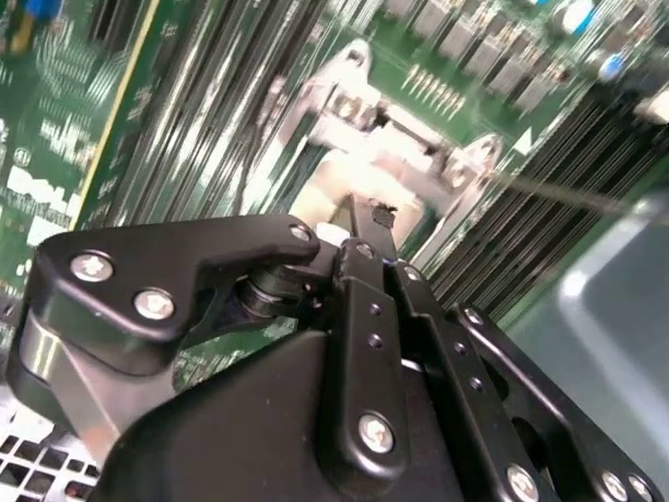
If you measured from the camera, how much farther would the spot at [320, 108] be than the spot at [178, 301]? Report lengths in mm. around 68 millimeters
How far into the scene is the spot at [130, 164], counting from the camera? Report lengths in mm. around 148 millimeters
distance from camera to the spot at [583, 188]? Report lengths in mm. around 159 millimeters
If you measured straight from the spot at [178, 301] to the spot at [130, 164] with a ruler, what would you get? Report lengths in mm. around 95 millimeters
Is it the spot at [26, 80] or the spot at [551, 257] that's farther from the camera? the spot at [551, 257]
